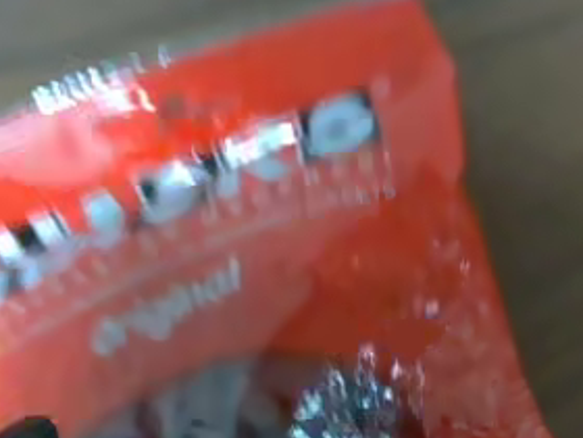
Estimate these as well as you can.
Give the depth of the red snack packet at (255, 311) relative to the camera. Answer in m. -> 0.113 meters
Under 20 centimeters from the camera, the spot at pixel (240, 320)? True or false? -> True
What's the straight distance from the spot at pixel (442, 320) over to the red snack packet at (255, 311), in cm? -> 3.1 centimeters
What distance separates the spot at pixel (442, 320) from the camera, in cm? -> 11.0 centimeters
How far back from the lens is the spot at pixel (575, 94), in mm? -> 150 millimeters
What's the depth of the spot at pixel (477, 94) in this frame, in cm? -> 15.5 centimeters
